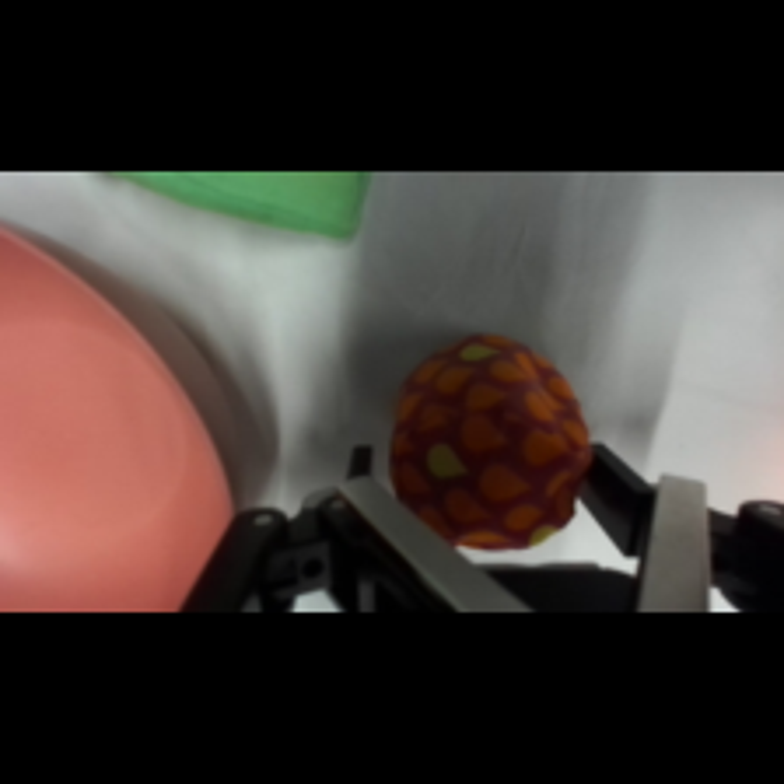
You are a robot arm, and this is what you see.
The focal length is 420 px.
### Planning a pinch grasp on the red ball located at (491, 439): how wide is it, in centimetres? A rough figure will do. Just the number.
6

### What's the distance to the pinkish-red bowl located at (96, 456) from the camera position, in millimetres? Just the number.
172

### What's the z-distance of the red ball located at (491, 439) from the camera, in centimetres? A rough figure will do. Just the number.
12

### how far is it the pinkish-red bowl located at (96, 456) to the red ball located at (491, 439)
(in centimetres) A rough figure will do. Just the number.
16

